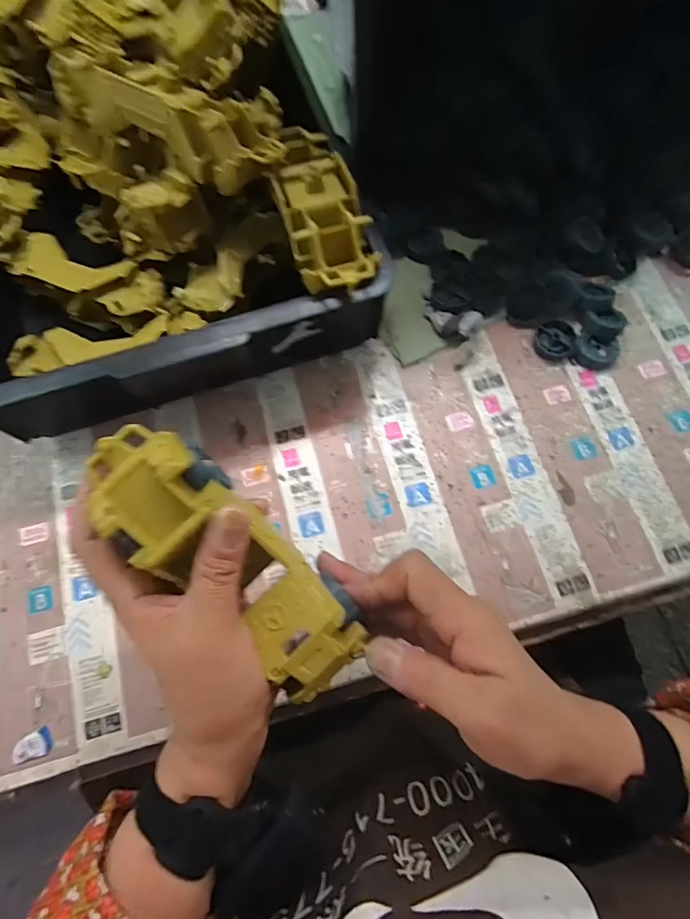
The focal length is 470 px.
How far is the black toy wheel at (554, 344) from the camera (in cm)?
44.1
